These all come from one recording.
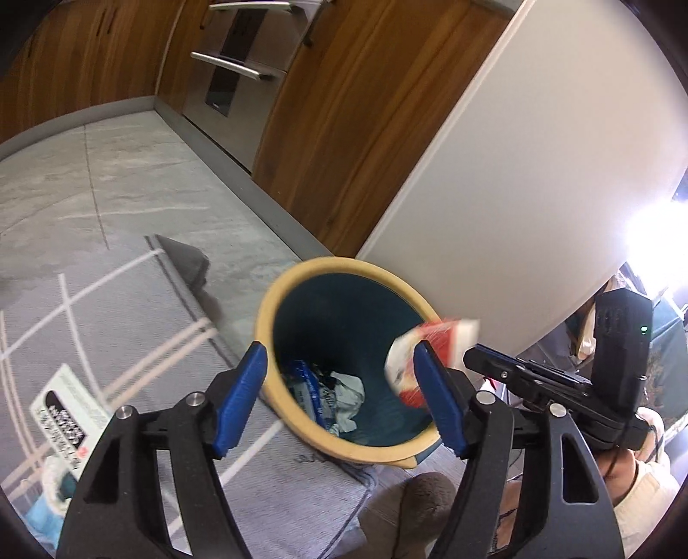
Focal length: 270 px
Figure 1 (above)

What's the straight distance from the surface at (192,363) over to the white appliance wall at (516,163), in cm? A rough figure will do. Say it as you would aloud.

forty-two centimetres

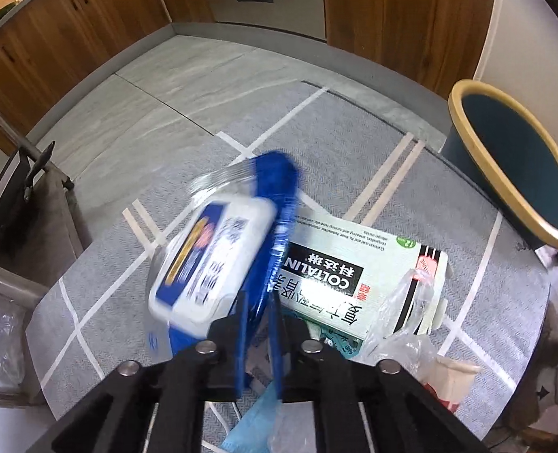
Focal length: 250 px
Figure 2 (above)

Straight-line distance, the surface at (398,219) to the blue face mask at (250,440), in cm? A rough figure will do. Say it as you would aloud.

twenty centimetres

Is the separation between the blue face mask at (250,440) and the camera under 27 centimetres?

yes

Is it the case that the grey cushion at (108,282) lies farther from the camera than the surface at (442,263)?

yes

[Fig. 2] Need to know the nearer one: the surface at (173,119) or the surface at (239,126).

the surface at (239,126)

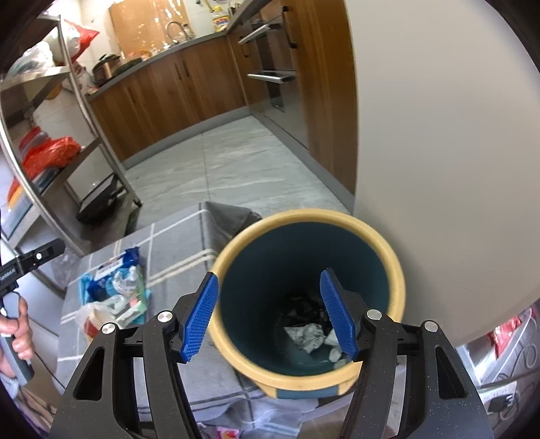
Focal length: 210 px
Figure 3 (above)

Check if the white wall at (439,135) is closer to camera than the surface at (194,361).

yes

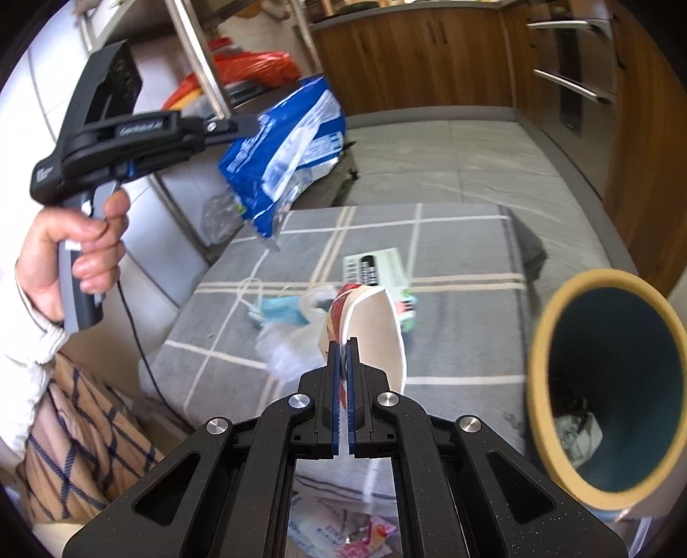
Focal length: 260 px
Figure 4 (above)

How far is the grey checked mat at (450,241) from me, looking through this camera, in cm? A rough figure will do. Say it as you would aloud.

thirty-four centimetres

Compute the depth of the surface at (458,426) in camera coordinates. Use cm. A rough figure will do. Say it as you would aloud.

six centimetres

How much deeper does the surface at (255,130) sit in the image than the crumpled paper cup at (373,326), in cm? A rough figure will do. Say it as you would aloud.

four centimetres

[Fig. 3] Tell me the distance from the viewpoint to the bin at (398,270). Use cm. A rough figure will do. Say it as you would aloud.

twenty-two centimetres

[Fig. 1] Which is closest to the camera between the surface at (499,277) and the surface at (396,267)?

the surface at (499,277)

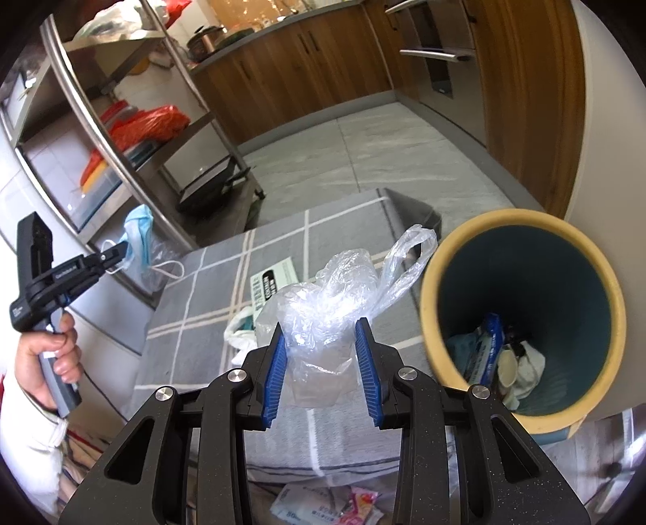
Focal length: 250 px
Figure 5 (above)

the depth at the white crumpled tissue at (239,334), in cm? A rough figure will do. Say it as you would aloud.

thirty centimetres

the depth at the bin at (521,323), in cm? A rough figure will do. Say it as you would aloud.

thirty-two centimetres

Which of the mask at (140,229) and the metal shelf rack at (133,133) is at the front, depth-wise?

the mask

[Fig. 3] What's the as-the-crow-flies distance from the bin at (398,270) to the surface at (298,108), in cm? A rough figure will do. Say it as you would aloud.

sixty-four centimetres

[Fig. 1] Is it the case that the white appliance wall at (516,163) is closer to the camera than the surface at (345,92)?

yes

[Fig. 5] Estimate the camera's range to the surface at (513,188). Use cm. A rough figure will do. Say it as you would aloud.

fifty-one centimetres

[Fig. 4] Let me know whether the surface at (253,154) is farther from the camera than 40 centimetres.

no

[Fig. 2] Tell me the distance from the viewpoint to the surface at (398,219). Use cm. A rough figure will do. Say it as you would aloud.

nineteen centimetres

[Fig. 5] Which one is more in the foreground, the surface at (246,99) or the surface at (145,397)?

the surface at (145,397)

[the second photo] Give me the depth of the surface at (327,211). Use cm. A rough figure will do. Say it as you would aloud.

twenty centimetres

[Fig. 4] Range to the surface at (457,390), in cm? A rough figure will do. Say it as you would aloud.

twenty-one centimetres

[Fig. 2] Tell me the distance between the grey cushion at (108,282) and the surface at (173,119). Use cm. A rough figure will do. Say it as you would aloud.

sixty-one centimetres

